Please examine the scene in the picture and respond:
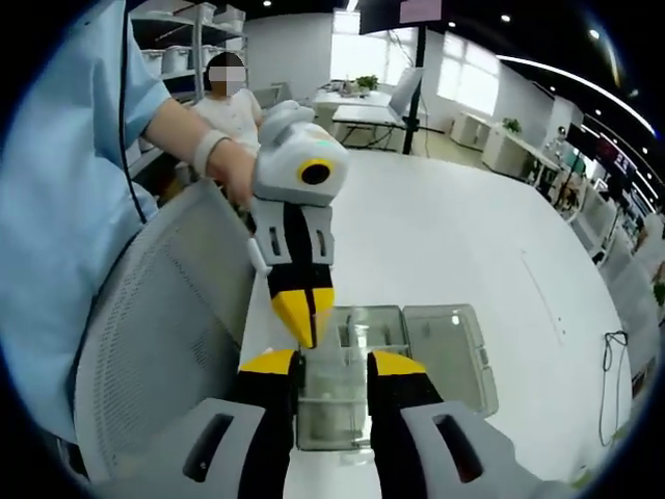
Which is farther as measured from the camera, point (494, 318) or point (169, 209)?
point (494, 318)

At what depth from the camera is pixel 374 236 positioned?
0.403 meters

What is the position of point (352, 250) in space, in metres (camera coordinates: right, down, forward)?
(0.033, -0.007, 0.376)

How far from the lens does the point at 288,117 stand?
0.147m

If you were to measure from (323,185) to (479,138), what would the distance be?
4.866 meters

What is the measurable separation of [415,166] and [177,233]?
686mm

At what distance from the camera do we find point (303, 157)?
14.9cm

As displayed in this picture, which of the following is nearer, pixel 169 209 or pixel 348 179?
pixel 169 209

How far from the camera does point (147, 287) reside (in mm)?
180

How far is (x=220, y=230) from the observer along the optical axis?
294 millimetres

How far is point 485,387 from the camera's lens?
18.6 cm

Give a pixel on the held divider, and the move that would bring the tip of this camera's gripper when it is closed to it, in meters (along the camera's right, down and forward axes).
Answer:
[333, 365], offset (-0.004, 0.072, 0.115)

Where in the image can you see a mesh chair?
(178, 343)

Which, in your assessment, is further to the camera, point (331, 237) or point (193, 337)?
point (193, 337)

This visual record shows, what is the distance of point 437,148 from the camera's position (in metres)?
3.120

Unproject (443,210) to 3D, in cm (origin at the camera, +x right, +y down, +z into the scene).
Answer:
(26.7, -10.6, 48.0)

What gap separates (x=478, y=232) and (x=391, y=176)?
28.7 cm

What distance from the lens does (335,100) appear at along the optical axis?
73.23 inches

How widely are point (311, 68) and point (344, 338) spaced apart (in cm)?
435.6
